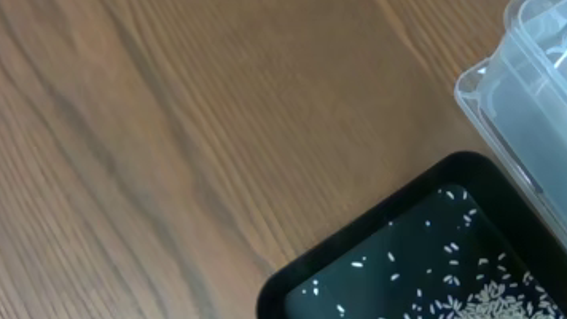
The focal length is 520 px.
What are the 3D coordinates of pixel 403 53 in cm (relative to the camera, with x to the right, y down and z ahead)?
(9.7, -8.5, 41.0)

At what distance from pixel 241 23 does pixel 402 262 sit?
0.222 meters

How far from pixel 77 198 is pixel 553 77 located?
315mm

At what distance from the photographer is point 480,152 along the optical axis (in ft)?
1.239

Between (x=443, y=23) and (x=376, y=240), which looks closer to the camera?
(x=376, y=240)

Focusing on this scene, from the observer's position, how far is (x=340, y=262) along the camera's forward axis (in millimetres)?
348

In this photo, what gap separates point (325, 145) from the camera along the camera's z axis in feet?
1.247

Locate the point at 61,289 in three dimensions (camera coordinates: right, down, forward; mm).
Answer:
(-139, 82, 345)

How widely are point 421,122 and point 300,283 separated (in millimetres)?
152

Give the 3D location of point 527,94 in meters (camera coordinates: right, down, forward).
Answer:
(0.163, -0.043, 0.328)

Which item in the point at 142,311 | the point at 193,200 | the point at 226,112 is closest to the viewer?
the point at 142,311

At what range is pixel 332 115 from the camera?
38.9 centimetres

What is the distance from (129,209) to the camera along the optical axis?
363mm

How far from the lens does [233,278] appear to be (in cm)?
34.5

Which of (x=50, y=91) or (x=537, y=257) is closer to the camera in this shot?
(x=537, y=257)

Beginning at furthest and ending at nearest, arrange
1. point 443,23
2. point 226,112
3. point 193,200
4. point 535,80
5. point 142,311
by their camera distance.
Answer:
point 443,23
point 226,112
point 193,200
point 142,311
point 535,80

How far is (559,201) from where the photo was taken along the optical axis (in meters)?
0.351

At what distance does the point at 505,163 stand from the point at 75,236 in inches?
12.03

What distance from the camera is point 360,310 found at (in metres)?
0.337

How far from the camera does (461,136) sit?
383mm

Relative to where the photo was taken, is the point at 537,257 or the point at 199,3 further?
the point at 199,3

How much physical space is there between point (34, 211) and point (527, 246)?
0.338m

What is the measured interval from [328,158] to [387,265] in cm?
8.7
